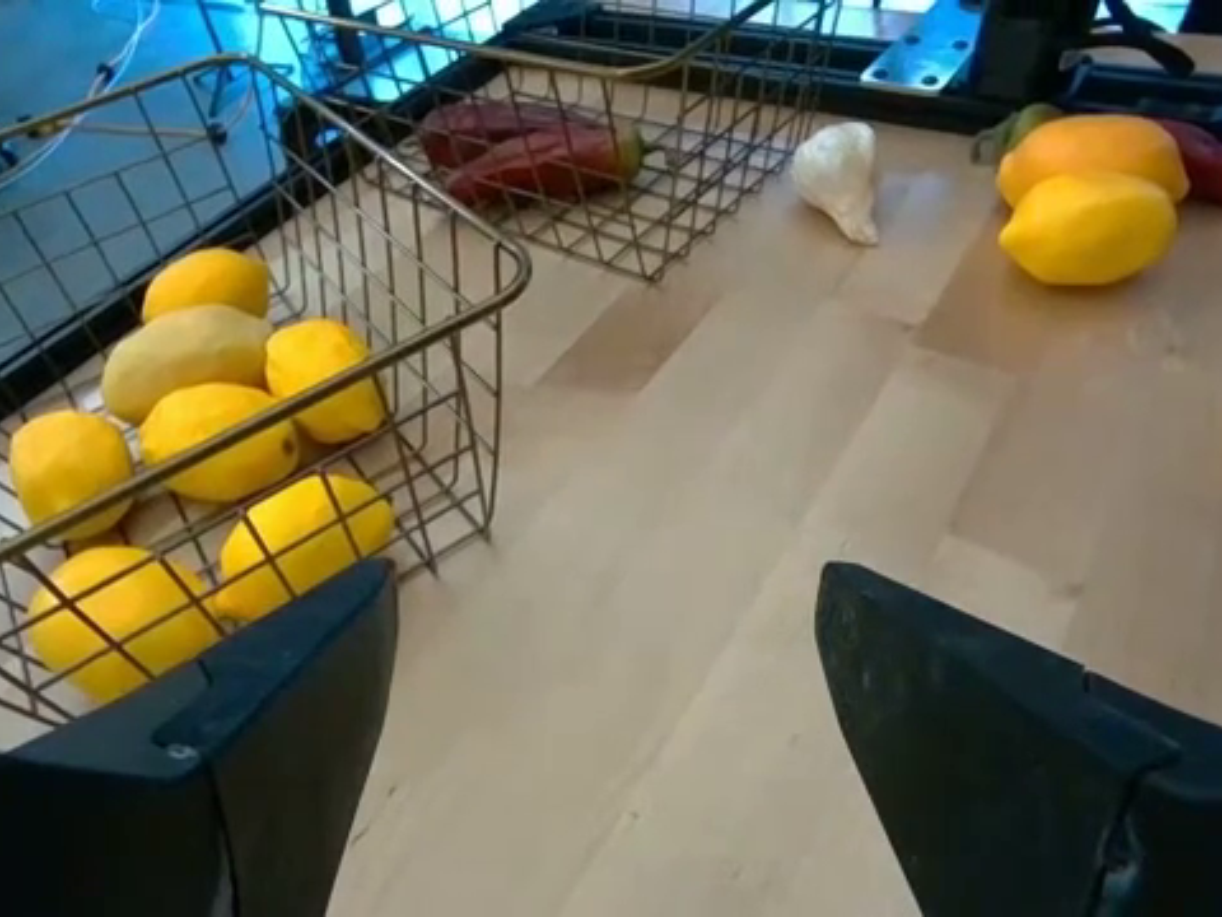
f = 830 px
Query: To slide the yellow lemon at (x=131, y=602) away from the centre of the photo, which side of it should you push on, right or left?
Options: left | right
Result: right
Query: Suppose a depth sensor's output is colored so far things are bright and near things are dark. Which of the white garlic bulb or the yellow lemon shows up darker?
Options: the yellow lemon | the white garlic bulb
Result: the yellow lemon
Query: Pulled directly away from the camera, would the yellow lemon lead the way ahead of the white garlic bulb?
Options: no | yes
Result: no
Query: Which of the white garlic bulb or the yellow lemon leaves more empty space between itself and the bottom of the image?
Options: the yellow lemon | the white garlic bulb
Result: the white garlic bulb
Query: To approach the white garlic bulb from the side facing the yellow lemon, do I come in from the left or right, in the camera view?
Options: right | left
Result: left
